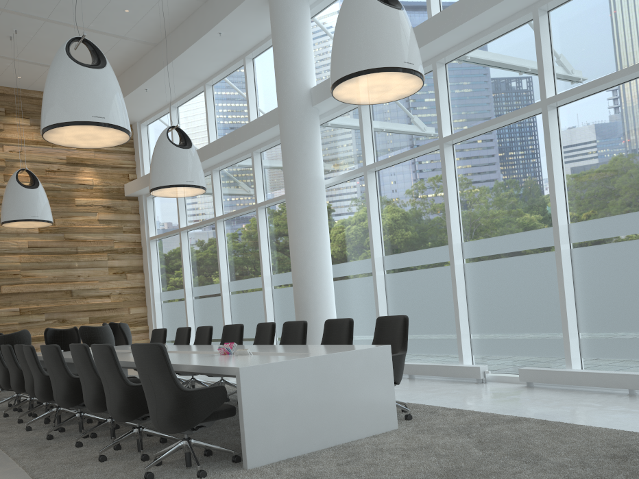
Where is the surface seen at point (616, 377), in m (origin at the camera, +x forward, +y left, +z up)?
(5.86, -2.93, -1.36)

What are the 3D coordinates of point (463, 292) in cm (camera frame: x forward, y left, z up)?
(798, -190, -70)

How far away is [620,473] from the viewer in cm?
339

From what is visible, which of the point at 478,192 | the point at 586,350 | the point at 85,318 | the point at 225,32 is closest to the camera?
the point at 586,350

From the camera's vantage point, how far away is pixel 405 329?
5.68 meters

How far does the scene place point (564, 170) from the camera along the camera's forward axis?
22.4ft

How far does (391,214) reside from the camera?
920 centimetres

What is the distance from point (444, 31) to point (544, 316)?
3.64 meters

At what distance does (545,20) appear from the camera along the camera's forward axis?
700 centimetres

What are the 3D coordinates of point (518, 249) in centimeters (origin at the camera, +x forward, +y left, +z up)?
(732, -241, -12)

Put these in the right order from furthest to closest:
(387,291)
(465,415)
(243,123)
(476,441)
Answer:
1. (243,123)
2. (387,291)
3. (465,415)
4. (476,441)

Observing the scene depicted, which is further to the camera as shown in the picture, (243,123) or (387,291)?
(243,123)

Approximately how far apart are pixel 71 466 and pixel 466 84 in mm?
6340

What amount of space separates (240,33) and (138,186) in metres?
5.30

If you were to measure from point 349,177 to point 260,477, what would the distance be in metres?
6.41

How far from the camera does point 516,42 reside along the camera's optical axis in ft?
24.2

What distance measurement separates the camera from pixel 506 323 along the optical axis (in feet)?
24.5

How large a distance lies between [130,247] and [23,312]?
115 inches

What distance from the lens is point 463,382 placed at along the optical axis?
760cm

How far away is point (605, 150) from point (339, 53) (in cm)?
304

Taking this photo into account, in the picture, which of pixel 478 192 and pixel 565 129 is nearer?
pixel 565 129

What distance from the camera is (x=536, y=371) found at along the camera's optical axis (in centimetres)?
665

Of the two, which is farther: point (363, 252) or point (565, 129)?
point (363, 252)
